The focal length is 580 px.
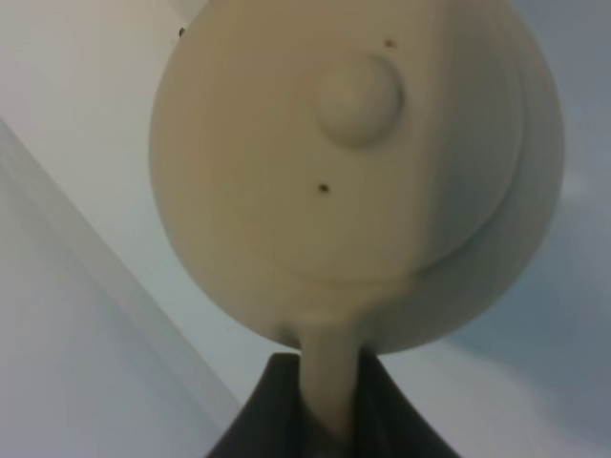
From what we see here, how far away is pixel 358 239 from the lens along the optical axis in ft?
0.295

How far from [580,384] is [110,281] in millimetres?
287

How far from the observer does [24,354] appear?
0.376m

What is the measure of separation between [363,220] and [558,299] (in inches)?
5.97

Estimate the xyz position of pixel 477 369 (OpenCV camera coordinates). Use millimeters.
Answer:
(76, 62, 256)

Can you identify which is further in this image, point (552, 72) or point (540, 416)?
point (540, 416)

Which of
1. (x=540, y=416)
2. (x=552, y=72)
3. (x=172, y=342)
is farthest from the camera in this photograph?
(x=172, y=342)

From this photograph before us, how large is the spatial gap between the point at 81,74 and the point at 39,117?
0.067m

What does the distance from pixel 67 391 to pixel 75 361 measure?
0.76 inches

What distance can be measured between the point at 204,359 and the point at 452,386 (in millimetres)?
169

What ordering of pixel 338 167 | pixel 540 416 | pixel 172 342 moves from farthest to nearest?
pixel 172 342
pixel 540 416
pixel 338 167

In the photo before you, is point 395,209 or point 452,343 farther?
point 452,343

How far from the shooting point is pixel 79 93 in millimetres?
329

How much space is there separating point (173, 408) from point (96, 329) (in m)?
0.073

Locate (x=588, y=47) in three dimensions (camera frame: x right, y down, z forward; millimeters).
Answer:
(81, -51, 168)

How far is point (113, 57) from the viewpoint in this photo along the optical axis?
29.7cm

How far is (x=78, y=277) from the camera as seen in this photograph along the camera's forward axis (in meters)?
0.391

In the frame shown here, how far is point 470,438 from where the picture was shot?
0.282 metres

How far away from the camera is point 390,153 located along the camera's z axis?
9.1 centimetres

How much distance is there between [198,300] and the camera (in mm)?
352

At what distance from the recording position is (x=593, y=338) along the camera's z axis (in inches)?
8.35

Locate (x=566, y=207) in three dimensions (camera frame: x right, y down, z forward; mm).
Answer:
(87, -7, 195)

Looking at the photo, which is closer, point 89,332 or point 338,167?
point 338,167
